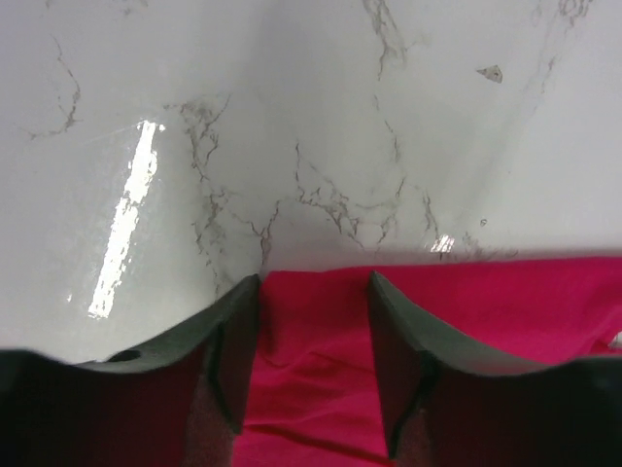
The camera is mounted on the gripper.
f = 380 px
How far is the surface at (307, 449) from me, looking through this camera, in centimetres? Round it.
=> 19 centimetres or so.
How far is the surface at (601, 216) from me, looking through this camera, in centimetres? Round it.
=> 19 centimetres or so.
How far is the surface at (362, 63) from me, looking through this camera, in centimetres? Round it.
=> 13 centimetres or so.
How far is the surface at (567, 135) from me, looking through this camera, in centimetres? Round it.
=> 17 centimetres or so.
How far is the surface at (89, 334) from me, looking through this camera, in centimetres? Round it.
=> 15 centimetres or so.
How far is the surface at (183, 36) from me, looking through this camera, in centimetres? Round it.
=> 12 centimetres or so.
